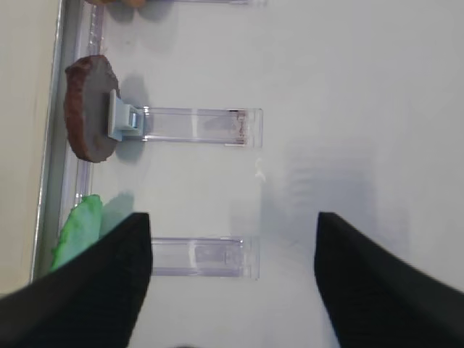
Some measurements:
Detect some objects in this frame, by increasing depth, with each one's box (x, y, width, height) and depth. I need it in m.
brown toy steak: [64, 55, 56, 108]; 0.272 m
clear plastic rail: [152, 237, 108, 42]; 0.341 m

